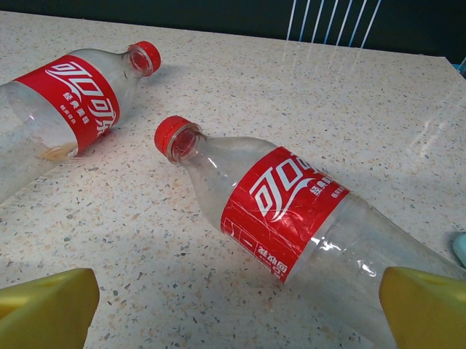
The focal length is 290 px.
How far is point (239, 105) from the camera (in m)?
0.291
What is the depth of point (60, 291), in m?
0.076
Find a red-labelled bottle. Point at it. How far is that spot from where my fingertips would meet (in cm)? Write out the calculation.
Where the fingertips would meet: pixel (238, 283), depth ~ 9.3 cm
Red-labelled bottle: pixel (325, 243), depth ~ 12.9 cm
Ahead = object depth - fingertip depth = 12.9 - 9.3 = 3.6 cm
Right of the fingertips ~ 4.0 cm
Down from the fingertips ~ -0.5 cm
Distance = sqrt(ahead**2 + right**2 + down**2) = sqrt(3.6**2 + 4.0**2 + (-0.5)**2) = 5.4 cm
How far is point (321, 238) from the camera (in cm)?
12.9
